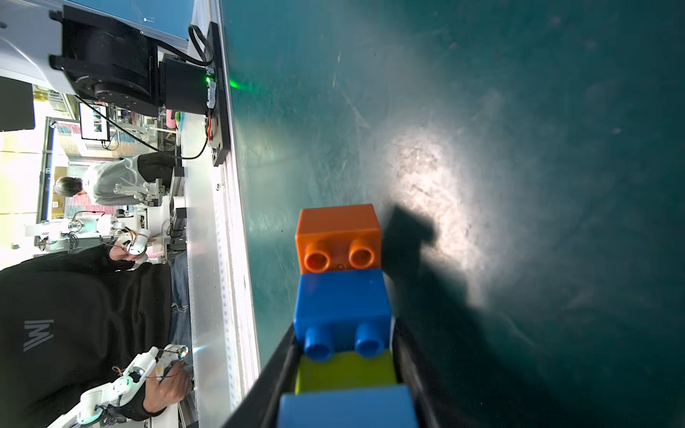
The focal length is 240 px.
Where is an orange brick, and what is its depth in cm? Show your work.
Position in the image: (339, 232)
Edge pixels: (295, 242), (380, 235)
Size in the image = √((380 − 295)² + (242 − 235)²) = 85 px
Physical size ≈ 3.1 cm
Distance = focal length × physical size ÷ size in the image = 240 × 3.1 ÷ 85 = 8.8 cm
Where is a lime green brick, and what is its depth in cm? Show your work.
Position in the image: (350, 370)
Edge pixels: (297, 375), (393, 366)
Size in the image = √((393 − 297)² + (375 − 366)²) = 96 px
Physical size ≈ 2.9 cm
Distance = focal length × physical size ÷ size in the image = 240 × 2.9 ÷ 96 = 7.2 cm
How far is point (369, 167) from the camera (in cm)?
11.7
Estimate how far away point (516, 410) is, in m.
0.073
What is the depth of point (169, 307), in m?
0.863
